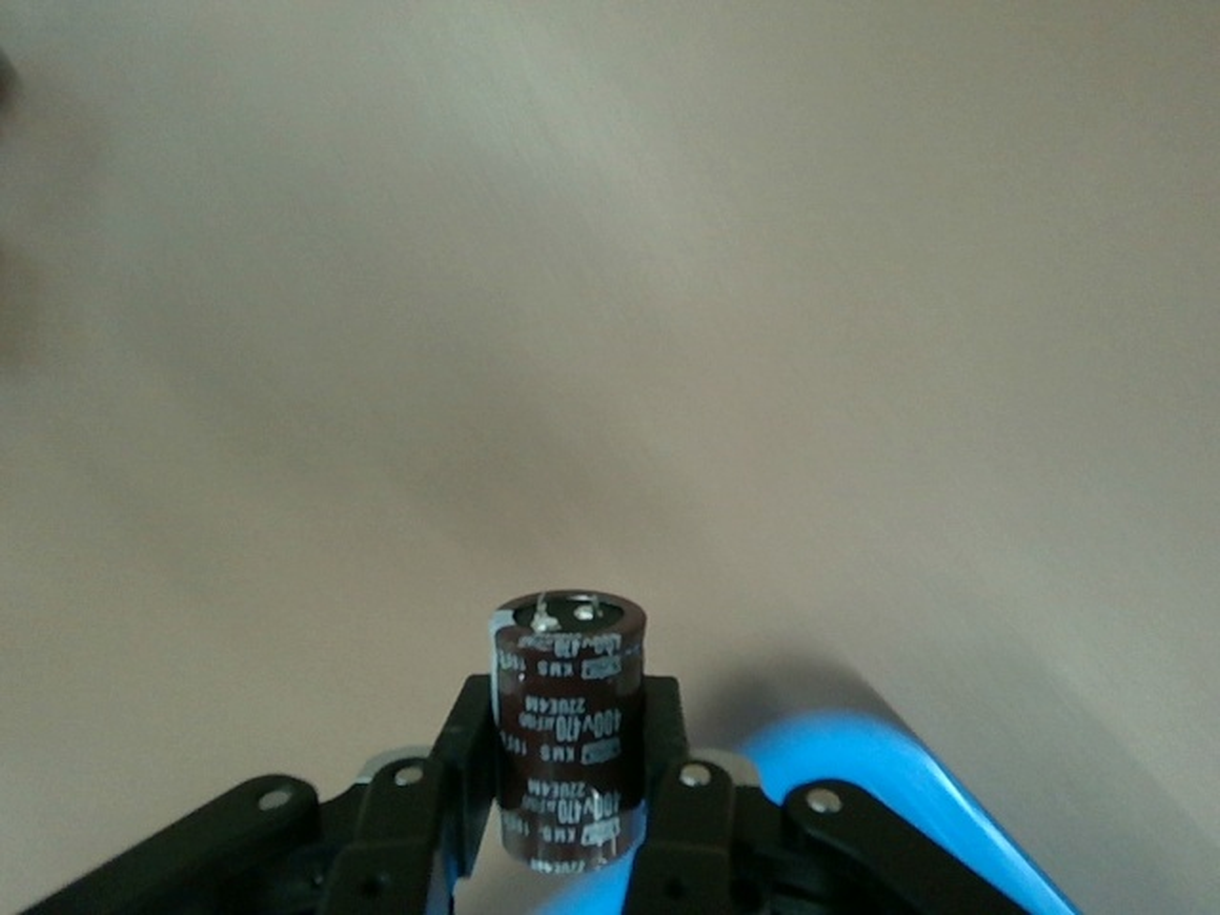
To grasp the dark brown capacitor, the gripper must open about 0.027 metres.
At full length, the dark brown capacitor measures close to 0.052 metres.
